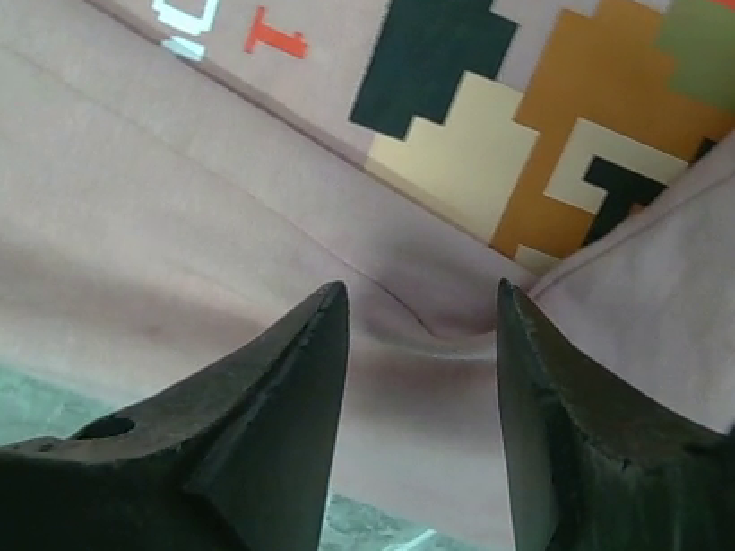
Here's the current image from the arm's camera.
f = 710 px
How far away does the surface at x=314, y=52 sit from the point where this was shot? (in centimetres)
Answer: 15.6cm.
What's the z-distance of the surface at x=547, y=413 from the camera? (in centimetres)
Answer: 8.1cm.
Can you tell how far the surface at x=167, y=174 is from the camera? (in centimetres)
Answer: 17.1cm.
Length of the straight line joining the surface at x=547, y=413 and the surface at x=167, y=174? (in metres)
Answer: 0.119m.
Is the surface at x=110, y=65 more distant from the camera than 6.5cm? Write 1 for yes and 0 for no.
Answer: 1
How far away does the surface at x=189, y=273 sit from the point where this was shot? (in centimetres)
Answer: 18.3cm.
